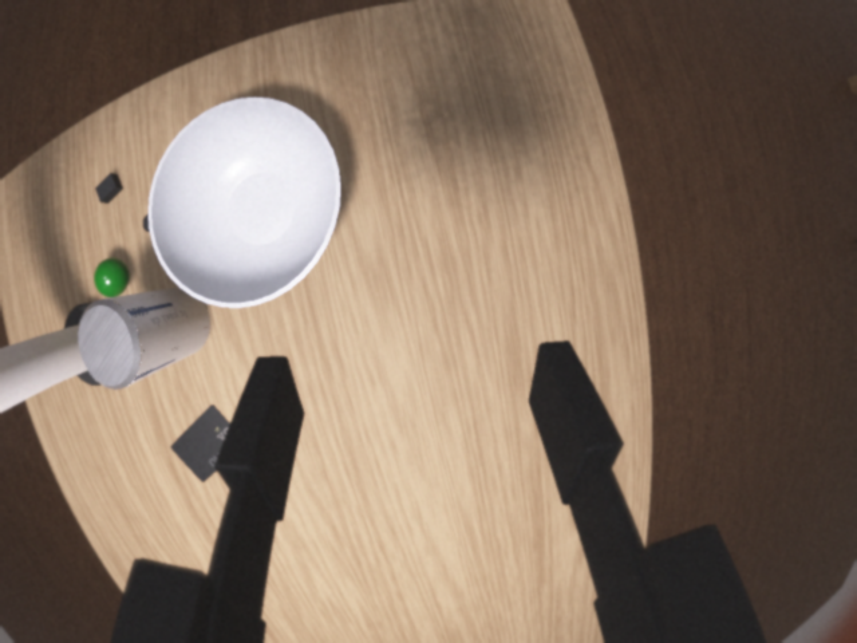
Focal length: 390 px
tool tip to the bowl at 244,201, distance please
Use inches. Return JSON.
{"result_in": 12}

I'm aiming for the can at 141,334: left or right from here? Return JSON.
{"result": "left"}

How much reach is still needed along the approach axis to get level with the ball at 111,277? Use inches. Return JSON.
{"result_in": 8}

Along the direction of approach, how far does the block at 109,188 lie ahead of the tips? Use inches. Return JSON.
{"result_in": 10}

Compared with the jaws, is the block at 109,188 on the left or the right? Return JSON.
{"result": "left"}

Do I correct left or right to get aligned with the ball at 111,277? Return JSON.
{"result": "left"}

